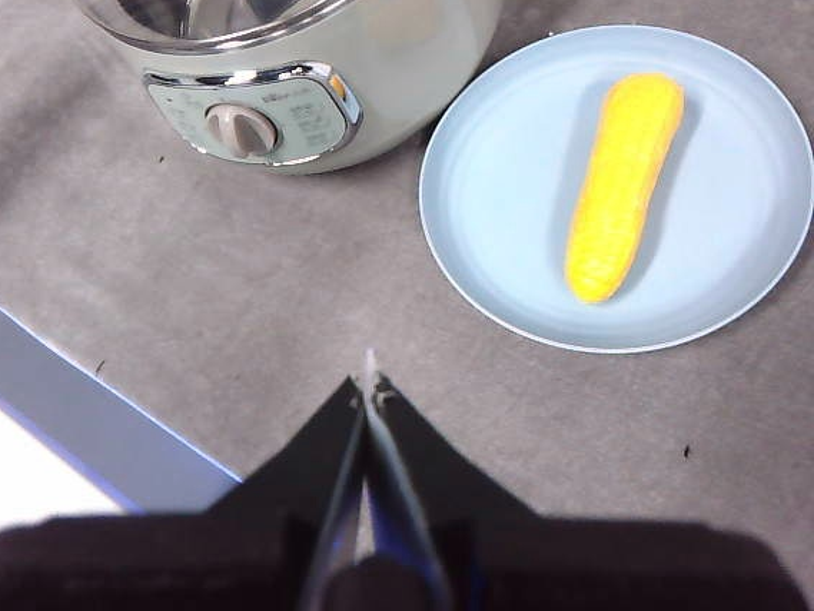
Query: So how long's the corn? (Unit: m) Digits only.
Result: 0.130
Query: Depth check: which is nearer the camera, the corn or the plate?
Result: corn
Query: How wide does the corn measure? (Unit: m) Digits only.
Result: 0.034
